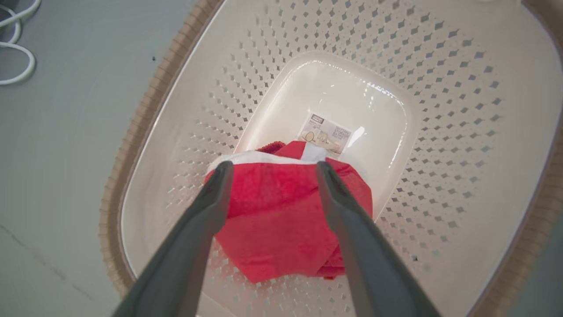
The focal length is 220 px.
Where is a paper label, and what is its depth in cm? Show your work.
Position in the image: (325, 134)
Opposite edges: (303, 125), (344, 144)
Span in the image = √((344 − 303)² + (144 − 125)²) = 45 px
Actual span ≈ 5.7 cm
Distance = focal length × actual span ÷ span in the image = 220 × 5.7 ÷ 45 = 27.9 cm
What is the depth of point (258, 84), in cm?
25.0
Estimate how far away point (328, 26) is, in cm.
21.8
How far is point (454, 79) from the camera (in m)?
0.18
